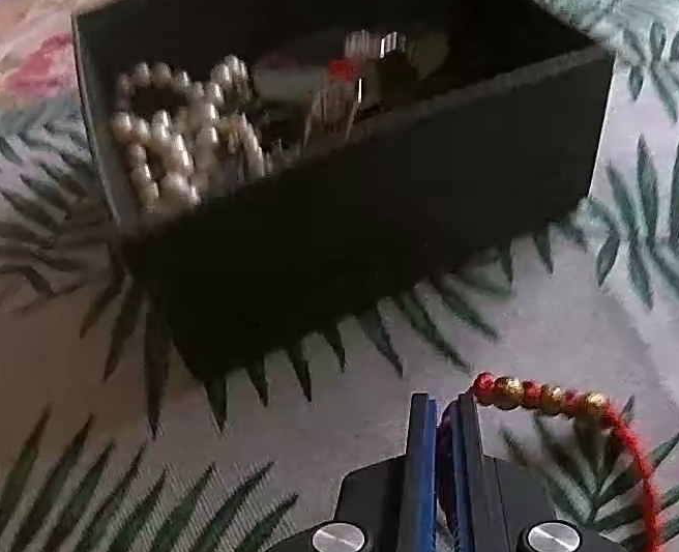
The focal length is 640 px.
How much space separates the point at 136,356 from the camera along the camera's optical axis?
172 mm

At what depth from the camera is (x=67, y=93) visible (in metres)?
0.271

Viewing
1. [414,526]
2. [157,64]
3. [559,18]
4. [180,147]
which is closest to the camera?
[414,526]

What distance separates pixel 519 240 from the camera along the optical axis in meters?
0.180

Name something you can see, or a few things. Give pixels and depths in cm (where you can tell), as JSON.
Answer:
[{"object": "red cord bracelet", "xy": [650, 507]}, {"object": "box", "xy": [383, 214], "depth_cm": 14.8}]

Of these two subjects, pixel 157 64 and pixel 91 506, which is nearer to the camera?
pixel 91 506

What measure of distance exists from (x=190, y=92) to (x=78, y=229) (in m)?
0.063

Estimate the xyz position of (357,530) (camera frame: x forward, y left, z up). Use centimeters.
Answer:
(8.1, -0.2, -3.4)

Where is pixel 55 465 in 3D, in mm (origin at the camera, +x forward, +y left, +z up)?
(153, 77, -50)

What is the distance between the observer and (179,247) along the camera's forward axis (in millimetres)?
127

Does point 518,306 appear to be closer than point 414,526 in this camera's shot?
No

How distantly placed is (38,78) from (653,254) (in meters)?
0.965

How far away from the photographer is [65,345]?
0.583 feet

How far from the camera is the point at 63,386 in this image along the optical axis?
16.8 centimetres

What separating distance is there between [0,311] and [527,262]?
167mm

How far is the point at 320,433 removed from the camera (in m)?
0.150

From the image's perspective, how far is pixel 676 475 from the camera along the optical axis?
0.128 m

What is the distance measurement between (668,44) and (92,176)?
247mm
